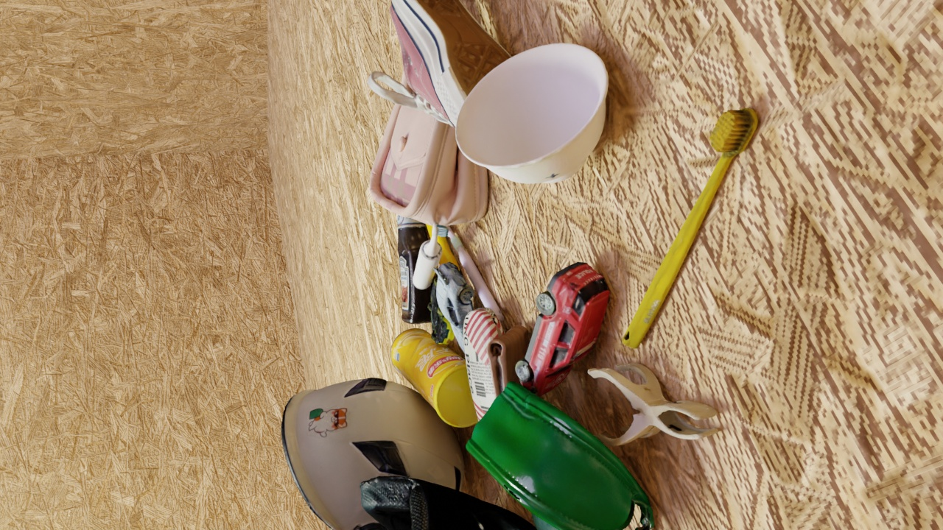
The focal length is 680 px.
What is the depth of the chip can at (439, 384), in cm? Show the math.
Edge pixels: (399, 333), (477, 420)
True size across the view ≈ 14.6 cm
Apparent size = √((477 − 399)² + (420 − 333)²) = 117 px
Distance = focal length × true size ÷ apparent size = 680 × 14.6 ÷ 117 = 84.9 cm
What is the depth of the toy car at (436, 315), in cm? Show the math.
Edge pixels: (433, 282), (451, 342)
True size across the view ≈ 8.0 cm
Apparent size = √((451 − 433)² + (342 − 282)²) = 63 px
Distance = focal length × true size ÷ apparent size = 680 × 8.0 ÷ 63 = 86.3 cm
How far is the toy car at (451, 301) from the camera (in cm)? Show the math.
Edge pixels: (435, 269), (464, 349)
True size across the view ≈ 9.7 cm
Apparent size = √((464 − 435)² + (349 − 269)²) = 85 px
Distance = focal length × true size ÷ apparent size = 680 × 9.7 ÷ 85 = 77.6 cm
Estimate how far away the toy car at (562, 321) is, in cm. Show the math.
Edge pixels: (583, 262), (542, 395)
True size across the view ≈ 11.0 cm
Apparent size = √((583 − 542)² + (395 − 262)²) = 139 px
Distance = focal length × true size ÷ apparent size = 680 × 11.0 ÷ 139 = 53.8 cm
